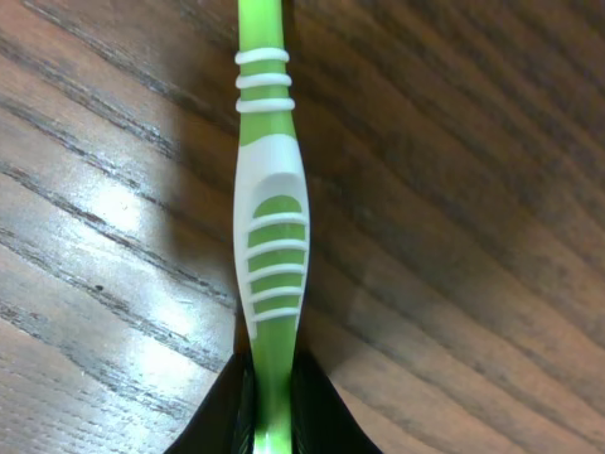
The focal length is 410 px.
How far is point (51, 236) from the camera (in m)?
0.082
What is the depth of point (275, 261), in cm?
7.9
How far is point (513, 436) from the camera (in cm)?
10.9
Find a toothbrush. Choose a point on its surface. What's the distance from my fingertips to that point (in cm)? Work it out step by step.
Where the fingertips would meet: pixel (260, 373), depth ≈ 9.5 cm
Toothbrush: pixel (270, 201), depth ≈ 7.5 cm
Ahead = object depth − fingertip depth = 7.5 − 9.5 = -2.0 cm
Right of the fingertips ≈ 0.2 cm
Down from the fingertips ≈ -3.9 cm
Straight-line distance = √(ahead² + right² + down²) = √((-2.0)² + 0.2² + (-3.9)²) = 4.4 cm
